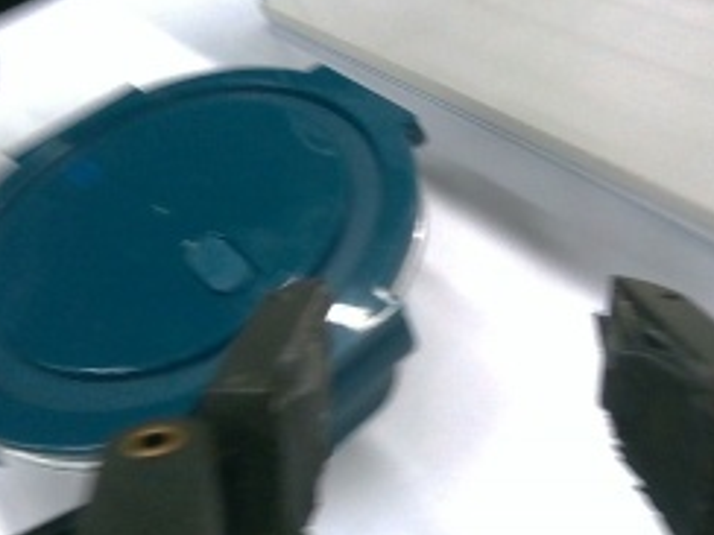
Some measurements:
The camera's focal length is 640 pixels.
more distant of pixel (33,45) / the dark blue clip-on lid at (177,255): Pixel (33,45).
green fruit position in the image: No green fruit visible.
measured depth of pixel (121,188): 203 millimeters.
